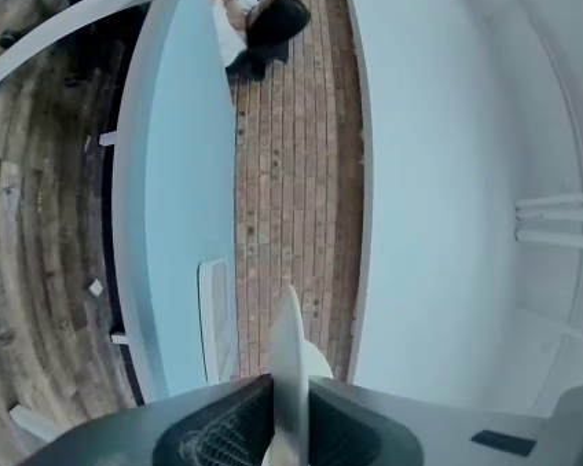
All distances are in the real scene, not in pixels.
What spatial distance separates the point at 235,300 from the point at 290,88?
1.190 metres

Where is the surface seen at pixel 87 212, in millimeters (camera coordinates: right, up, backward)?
(-1034, 159, -805)

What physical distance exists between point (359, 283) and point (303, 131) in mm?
869

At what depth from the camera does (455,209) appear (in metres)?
1.079

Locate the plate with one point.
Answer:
(289,351)

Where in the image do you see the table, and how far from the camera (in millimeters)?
(164, 157), 274 millimeters

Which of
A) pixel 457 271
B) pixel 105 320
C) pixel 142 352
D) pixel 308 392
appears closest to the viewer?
pixel 308 392

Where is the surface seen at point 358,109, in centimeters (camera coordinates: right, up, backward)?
(38.4, 72.5, -114.2)

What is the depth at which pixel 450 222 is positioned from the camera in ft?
3.518

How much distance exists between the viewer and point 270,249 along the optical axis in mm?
1060

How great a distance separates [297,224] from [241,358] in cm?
82.1

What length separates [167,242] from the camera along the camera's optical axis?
28.3cm

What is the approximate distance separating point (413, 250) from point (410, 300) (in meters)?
0.276

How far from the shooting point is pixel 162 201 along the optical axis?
27.2 centimetres

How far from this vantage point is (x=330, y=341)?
1.113m

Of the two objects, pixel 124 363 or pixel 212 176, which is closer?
pixel 212 176

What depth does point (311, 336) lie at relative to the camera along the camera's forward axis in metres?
1.094

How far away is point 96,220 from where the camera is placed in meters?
0.867

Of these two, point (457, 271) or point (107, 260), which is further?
point (457, 271)
